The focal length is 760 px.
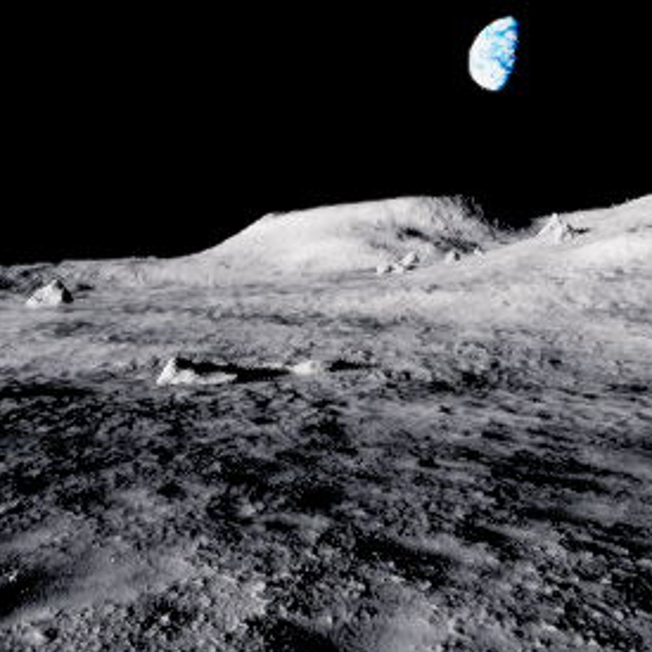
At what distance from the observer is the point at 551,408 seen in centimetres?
2118

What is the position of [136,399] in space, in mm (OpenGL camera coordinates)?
(-6422, -2487, -24696)

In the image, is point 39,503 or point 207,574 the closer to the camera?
point 207,574

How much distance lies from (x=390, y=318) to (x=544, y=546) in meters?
56.0

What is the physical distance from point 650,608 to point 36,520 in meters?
5.87

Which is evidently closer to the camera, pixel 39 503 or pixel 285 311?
pixel 39 503

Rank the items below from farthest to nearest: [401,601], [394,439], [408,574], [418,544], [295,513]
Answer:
[394,439] → [295,513] → [418,544] → [408,574] → [401,601]

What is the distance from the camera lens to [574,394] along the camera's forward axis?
25.9m

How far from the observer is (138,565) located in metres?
6.47

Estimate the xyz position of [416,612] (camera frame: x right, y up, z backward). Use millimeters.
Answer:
(565, -1937, -5299)

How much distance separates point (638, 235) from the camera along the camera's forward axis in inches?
2913

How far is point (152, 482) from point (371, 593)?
5.21 metres

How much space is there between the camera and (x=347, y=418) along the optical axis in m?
18.5

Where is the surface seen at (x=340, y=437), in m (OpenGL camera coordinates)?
(0.17, -2.17, -14.91)

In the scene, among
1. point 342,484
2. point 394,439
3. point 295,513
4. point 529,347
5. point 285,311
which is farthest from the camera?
point 285,311

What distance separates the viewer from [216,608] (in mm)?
5441

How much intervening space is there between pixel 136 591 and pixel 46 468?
19.9 feet

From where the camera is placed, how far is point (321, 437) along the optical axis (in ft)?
48.9

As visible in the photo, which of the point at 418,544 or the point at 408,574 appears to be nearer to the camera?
the point at 408,574

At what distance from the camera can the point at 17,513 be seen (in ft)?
27.1

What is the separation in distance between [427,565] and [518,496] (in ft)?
10.1

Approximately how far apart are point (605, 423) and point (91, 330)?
61.8 m

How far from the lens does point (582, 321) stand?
168 feet
